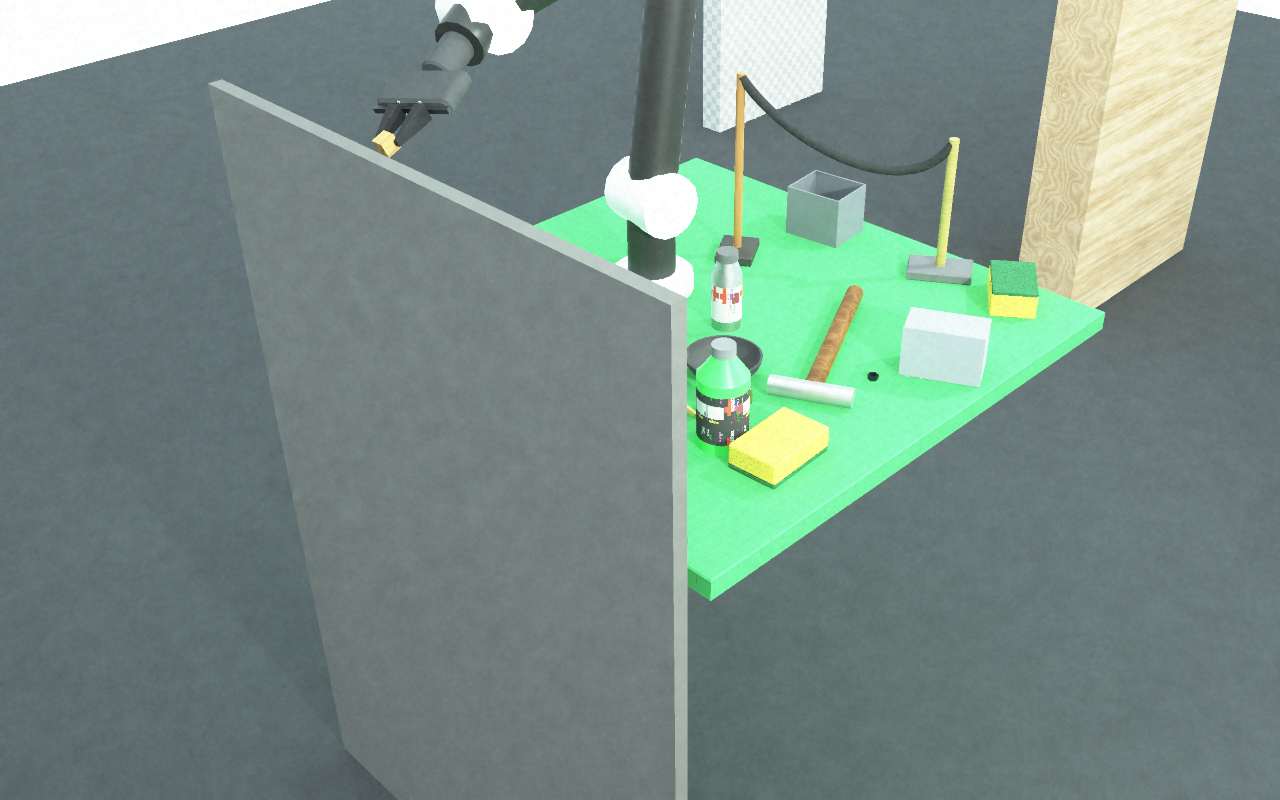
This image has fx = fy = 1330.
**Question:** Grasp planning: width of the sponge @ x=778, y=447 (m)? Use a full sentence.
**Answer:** The estimated width of the sponge @ x=778, y=447 is 0.08 m.

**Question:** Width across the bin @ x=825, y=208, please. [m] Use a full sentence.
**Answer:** The real width of the bin @ x=825, y=208 is roughly 0.12 m.

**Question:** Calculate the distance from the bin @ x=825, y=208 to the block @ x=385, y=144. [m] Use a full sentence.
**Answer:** The segment joining the bin @ x=825, y=208 and the block @ x=385, y=144 has a length of 0.74 m.

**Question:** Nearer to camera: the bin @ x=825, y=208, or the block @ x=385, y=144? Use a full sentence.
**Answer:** Of the two, the bin @ x=825, y=208 and the block @ x=385, y=144, the one nearest the camera is the block.

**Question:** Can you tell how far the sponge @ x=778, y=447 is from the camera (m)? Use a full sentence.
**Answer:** The depth at the sponge @ x=778, y=447 is 1.57 m.

